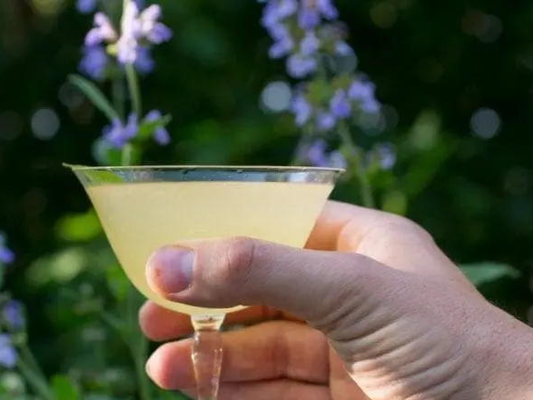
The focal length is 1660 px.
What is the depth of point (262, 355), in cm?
73.8
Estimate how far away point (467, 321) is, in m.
0.582
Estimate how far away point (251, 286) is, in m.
0.565
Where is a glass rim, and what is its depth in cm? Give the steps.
Position in the image: (210, 167)
Edges: (63, 165), (344, 170)
Apparent size = sqrt((344 - 63)**2 + (170 - 165)**2) = 281 px
Real size ~ 9.7 cm
Distance = focal length * real size / apparent size = 1660 * 9.7 / 281 = 57.3 cm
